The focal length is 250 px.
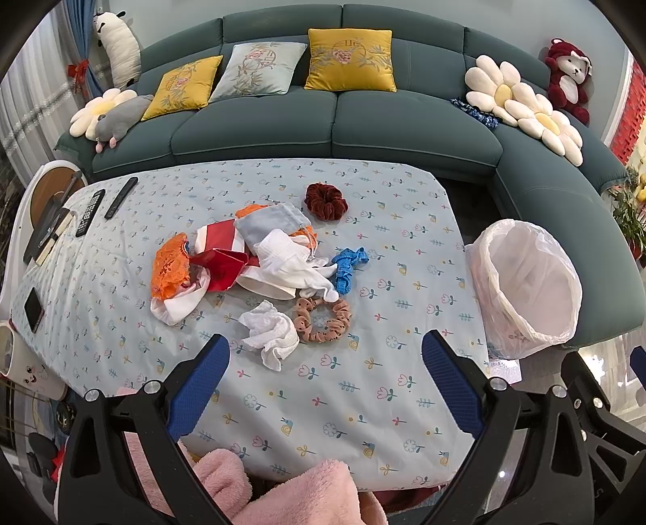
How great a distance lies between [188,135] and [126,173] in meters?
0.437

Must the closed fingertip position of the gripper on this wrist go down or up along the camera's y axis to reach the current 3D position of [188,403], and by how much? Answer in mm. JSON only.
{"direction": "down", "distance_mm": 18}

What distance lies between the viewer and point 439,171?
2.863ft

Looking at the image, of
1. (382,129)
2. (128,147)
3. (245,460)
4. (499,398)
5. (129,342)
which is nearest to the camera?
(499,398)

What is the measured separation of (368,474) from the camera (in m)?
0.202

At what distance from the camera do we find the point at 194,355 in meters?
0.284

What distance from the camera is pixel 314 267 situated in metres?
0.337

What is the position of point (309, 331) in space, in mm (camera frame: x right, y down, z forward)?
(-17, 84, 296)

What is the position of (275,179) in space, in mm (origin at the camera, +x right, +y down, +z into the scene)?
(-100, -175, 494)

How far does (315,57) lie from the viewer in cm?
91.3

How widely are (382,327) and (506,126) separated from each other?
122.9cm

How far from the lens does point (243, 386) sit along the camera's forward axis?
0.266m

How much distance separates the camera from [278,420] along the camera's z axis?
0.242m

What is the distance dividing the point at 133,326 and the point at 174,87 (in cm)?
131.2

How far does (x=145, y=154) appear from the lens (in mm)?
863

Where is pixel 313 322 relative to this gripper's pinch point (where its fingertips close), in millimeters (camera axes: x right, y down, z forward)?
(-13, 42, 187)

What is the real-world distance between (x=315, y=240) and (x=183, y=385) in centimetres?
31.2

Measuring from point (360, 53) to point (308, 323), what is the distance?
1.195 meters

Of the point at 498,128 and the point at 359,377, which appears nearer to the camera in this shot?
the point at 359,377

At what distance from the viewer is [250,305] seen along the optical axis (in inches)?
12.98

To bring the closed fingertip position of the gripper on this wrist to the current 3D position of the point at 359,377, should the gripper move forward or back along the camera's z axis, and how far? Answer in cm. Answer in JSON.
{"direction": "forward", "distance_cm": 14.2}

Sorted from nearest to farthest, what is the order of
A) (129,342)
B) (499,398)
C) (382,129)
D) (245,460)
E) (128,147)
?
(499,398)
(245,460)
(129,342)
(382,129)
(128,147)

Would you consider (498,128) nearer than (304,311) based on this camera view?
No

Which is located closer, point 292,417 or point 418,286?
point 292,417

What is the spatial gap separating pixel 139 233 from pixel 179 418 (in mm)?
506

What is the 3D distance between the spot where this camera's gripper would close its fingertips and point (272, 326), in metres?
0.166

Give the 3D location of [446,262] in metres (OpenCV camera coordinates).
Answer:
(0.197, -0.001, 0.365)
